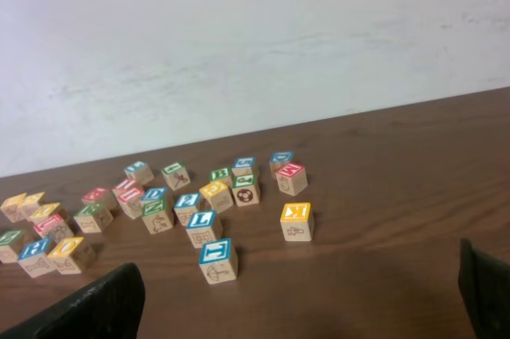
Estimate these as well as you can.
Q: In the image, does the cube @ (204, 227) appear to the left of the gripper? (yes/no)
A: Yes.
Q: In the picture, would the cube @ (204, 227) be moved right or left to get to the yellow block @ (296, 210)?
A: Right.
